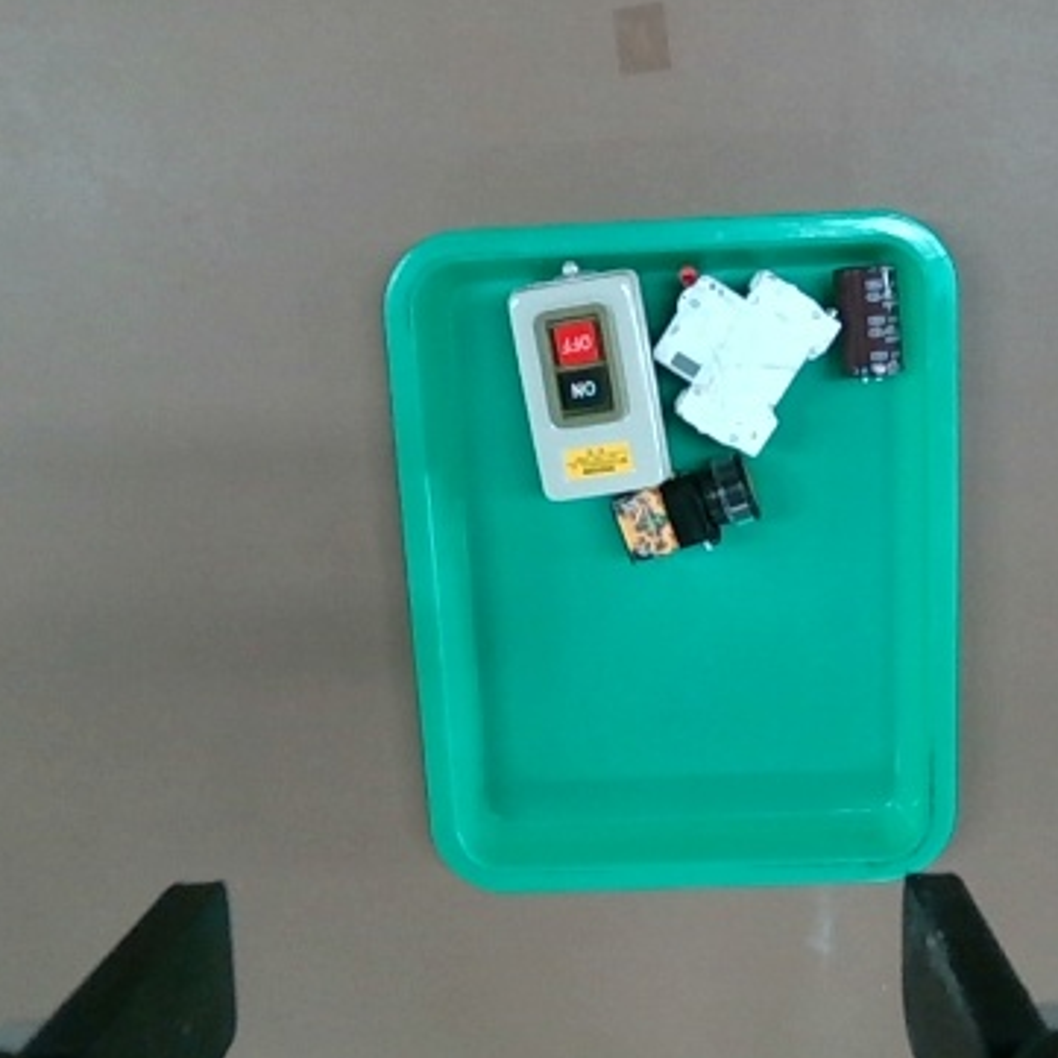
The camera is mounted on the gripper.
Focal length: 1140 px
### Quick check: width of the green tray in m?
0.261

